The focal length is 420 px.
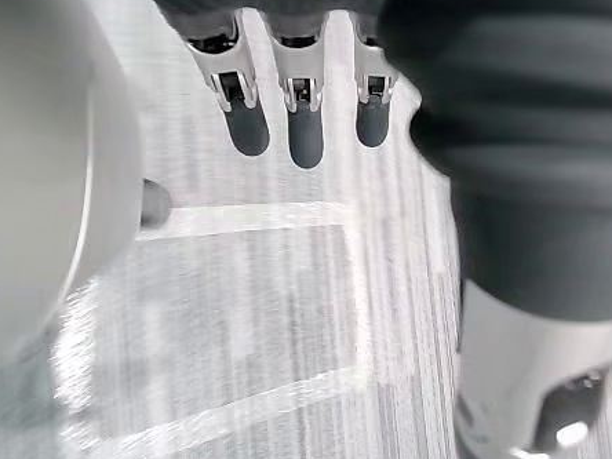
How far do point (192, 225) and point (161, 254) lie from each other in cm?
5.4

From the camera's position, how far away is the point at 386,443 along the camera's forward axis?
74.1 cm

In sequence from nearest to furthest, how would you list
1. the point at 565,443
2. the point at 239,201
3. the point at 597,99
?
1. the point at 597,99
2. the point at 565,443
3. the point at 239,201

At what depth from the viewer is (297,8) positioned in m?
0.10

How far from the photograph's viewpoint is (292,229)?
2.161 ft

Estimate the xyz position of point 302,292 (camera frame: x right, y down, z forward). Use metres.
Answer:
(-0.004, 0.100, 0.665)

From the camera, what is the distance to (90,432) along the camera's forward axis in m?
0.53

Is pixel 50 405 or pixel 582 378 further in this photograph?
pixel 50 405

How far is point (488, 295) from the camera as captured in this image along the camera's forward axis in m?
0.08

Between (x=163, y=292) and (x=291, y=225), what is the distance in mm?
208

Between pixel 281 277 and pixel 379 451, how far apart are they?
36.0 cm

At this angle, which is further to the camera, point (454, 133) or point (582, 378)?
point (582, 378)

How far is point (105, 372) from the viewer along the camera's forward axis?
53.6 cm

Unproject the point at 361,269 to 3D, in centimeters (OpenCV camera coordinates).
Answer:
(9.8, 6.9, 72.3)

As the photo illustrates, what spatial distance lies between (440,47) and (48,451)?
61.6 cm

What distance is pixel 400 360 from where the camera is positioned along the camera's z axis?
761mm

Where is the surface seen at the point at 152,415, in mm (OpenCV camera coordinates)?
(-194, 236, 558)

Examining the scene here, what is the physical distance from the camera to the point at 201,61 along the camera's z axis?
0.14 meters

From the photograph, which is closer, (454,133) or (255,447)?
(454,133)

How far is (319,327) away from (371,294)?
0.383ft

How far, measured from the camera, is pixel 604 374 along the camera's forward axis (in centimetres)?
9.8

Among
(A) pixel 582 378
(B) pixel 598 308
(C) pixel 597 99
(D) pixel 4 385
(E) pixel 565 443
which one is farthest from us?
(D) pixel 4 385

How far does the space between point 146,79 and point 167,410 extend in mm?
434
